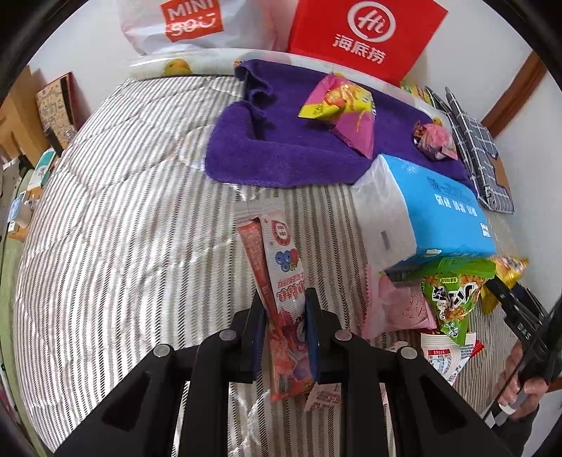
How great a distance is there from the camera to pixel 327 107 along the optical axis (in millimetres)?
193

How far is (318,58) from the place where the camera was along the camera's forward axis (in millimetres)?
278

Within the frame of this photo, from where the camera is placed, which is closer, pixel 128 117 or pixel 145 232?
pixel 145 232

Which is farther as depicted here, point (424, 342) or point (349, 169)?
point (349, 169)

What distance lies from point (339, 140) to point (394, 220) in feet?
0.447

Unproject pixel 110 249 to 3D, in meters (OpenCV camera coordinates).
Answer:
(-0.133, 0.008, 0.124)

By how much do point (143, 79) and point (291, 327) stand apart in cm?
39.8

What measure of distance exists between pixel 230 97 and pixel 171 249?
21.5cm

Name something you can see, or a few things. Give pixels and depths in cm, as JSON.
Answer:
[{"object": "green snack bag", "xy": [450, 295], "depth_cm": 11.5}, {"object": "blue tissue pack", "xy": [439, 210], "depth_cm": 13.4}, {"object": "long red-and-white candy packet", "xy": [281, 281], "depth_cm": 10.2}, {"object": "striped bed", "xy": [123, 210], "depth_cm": 13.9}]

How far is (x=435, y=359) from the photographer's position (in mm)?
110

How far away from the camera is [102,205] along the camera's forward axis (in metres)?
0.136

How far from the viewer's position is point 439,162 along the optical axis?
0.269 metres

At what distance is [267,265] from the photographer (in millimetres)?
101

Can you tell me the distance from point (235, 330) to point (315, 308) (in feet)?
0.128

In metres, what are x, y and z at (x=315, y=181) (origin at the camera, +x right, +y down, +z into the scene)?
(0.025, -0.050, 0.181)

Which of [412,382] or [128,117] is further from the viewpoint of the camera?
[128,117]

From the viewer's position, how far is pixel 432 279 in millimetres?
129

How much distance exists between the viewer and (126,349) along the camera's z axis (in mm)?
99
